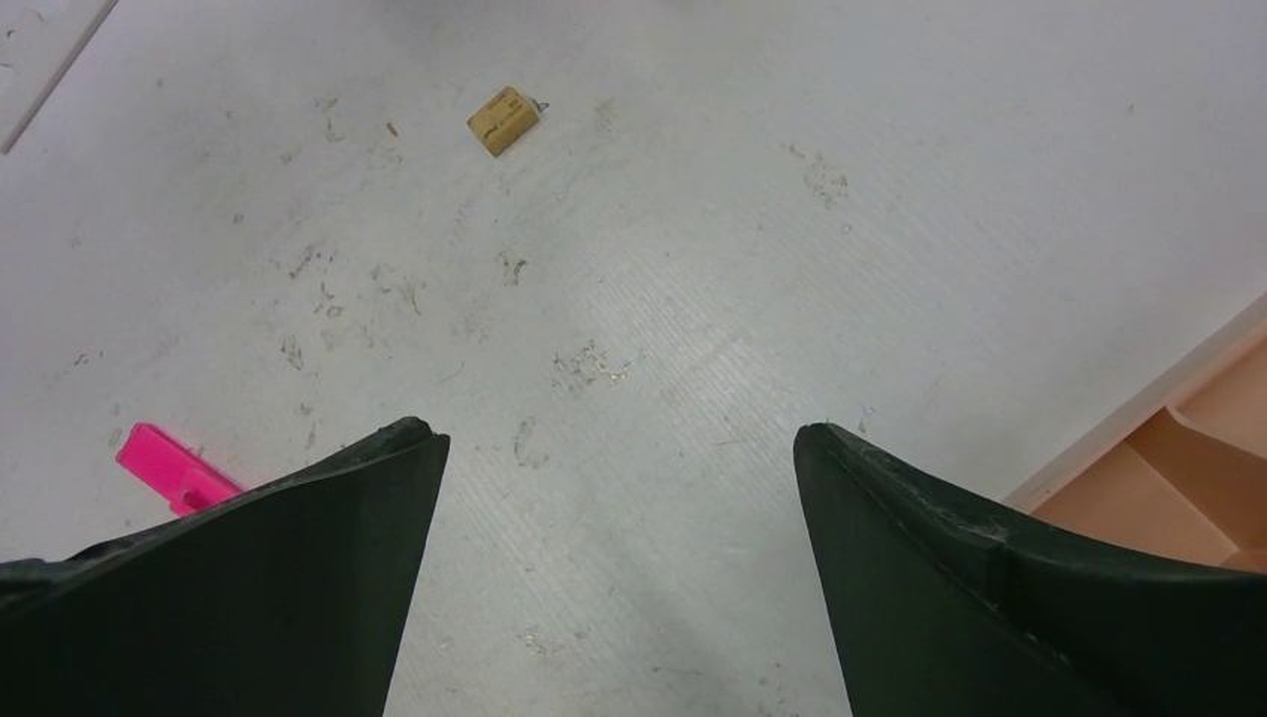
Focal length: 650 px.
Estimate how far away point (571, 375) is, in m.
0.32
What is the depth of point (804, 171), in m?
0.31
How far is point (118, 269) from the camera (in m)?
0.40
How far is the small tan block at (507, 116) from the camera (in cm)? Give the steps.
Physical size ≈ 3.3 cm
Edge pixels: (479, 140), (527, 99)
Size in pixels = √((527 - 479)² + (140 - 99)²) = 63 px
Distance = focal length · physical size / size in pixels = 650 · 3.3 / 63 = 34.0 cm
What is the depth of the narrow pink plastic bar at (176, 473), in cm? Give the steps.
Physical size ≈ 2.7 cm
Edge pixels: (162, 494), (191, 453)
Size in pixels = √((191 - 162)² + (494 - 453)²) = 50 px
Distance = focal length · physical size / size in pixels = 650 · 2.7 / 50 = 35.1 cm
